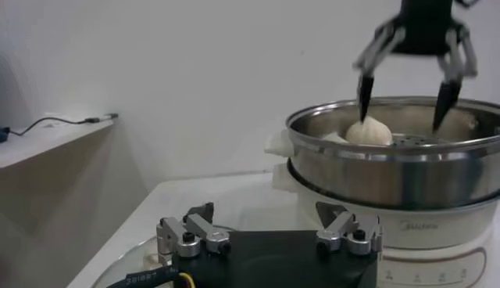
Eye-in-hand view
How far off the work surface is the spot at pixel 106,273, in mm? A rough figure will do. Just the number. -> 0
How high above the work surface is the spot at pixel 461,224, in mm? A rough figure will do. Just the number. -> 136
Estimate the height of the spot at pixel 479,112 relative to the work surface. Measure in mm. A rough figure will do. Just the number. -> 217
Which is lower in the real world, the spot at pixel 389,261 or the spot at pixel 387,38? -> spot at pixel 389,261
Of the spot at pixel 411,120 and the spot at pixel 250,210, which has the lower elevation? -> spot at pixel 250,210
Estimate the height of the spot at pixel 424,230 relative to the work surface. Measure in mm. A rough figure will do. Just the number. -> 131
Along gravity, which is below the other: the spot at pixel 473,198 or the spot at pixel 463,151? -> spot at pixel 473,198
